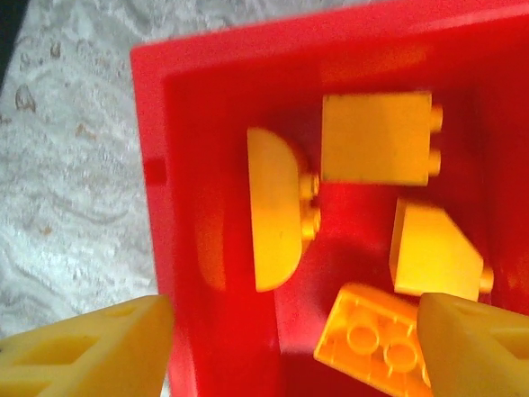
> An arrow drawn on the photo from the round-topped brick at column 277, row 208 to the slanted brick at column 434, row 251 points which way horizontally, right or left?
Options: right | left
right
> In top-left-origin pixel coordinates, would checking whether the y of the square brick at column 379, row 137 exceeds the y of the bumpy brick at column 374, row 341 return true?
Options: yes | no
no
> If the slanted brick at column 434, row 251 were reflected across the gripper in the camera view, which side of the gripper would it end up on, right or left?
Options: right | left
left
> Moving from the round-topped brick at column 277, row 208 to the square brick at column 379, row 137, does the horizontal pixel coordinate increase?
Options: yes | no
yes
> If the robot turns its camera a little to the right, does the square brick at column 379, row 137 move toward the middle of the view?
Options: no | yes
yes
